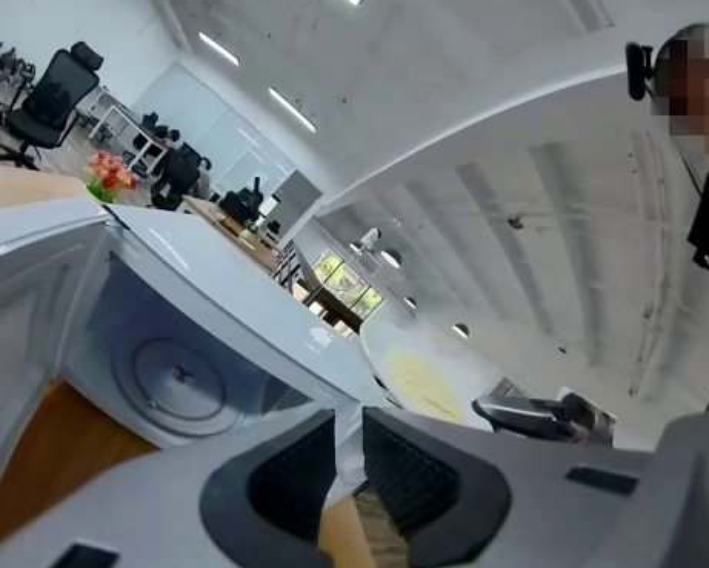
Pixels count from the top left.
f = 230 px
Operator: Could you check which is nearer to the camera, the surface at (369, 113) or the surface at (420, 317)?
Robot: the surface at (369, 113)
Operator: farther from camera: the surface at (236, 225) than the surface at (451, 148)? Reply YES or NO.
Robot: YES
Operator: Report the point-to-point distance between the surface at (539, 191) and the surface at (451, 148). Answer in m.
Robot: 2.24 meters
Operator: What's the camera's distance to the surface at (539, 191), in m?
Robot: 2.51 meters
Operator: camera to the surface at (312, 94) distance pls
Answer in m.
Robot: 4.16 meters
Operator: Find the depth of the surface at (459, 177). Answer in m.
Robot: 3.49 meters
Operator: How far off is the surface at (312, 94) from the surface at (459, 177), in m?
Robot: 3.52 meters
